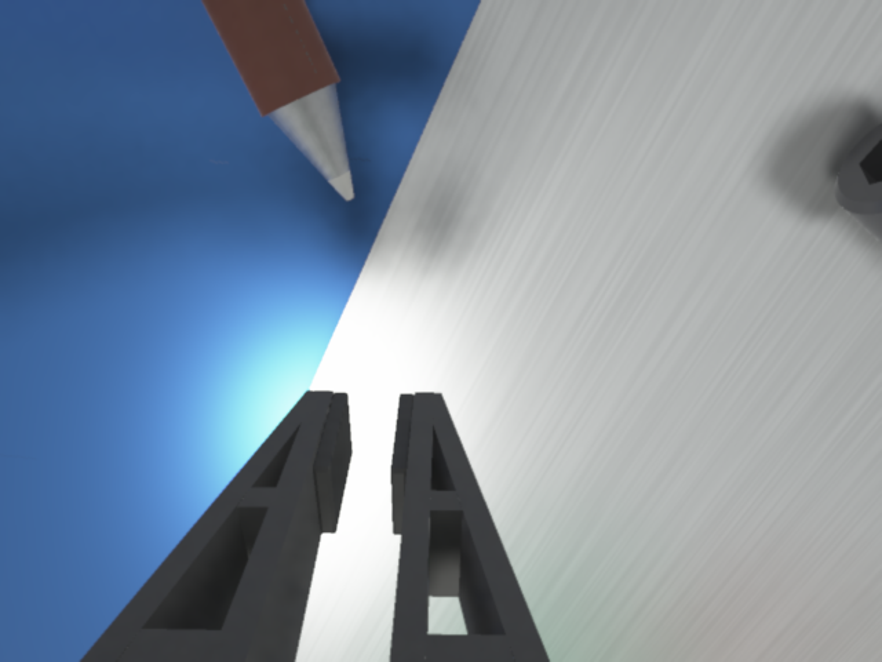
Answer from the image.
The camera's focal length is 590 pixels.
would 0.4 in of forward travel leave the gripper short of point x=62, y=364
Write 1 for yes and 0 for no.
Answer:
1
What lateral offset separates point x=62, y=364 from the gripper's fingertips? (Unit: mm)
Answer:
68 mm left
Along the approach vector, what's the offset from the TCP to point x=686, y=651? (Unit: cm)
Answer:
3.2 cm
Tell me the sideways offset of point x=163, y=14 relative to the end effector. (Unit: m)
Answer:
0.037 m left
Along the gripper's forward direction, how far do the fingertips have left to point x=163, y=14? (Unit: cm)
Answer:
3.8 cm
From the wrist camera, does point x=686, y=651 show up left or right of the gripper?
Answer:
Right
